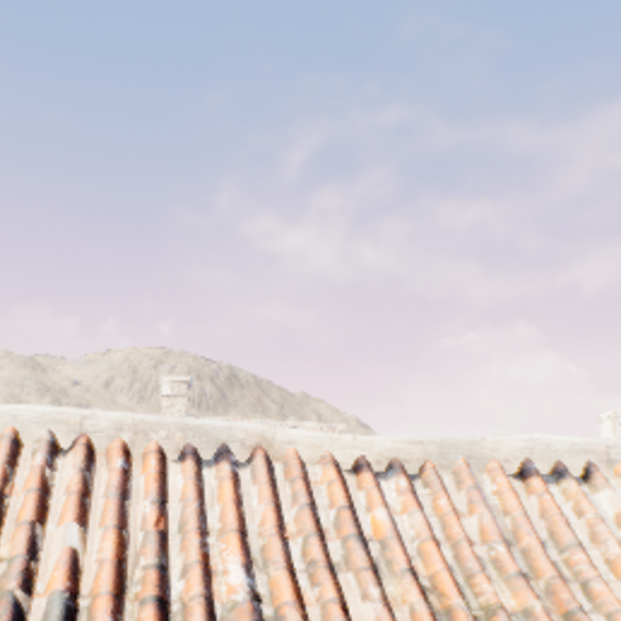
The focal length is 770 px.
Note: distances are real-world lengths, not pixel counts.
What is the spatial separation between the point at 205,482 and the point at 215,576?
26.7 inches

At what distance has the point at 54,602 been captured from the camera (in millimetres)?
2790

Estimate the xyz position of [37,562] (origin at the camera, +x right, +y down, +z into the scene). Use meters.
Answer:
(-1.16, 1.08, 3.03)

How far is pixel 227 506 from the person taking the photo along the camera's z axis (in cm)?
354

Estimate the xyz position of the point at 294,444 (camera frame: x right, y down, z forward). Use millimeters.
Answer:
(-95, 749, 4113)

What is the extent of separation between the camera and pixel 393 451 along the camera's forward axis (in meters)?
4.23

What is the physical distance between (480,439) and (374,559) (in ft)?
3.93

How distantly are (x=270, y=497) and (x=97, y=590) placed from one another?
103 centimetres

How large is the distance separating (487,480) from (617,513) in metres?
0.65

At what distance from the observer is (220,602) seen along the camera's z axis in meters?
3.02

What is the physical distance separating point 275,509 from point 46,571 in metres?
1.12

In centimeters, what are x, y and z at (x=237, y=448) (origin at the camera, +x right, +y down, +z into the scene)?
(-40, 76, 402)

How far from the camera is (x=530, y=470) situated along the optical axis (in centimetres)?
427

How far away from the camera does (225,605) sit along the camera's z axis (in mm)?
3016

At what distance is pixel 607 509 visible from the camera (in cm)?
412

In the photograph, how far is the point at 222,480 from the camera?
374 cm

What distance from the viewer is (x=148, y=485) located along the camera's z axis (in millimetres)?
3606
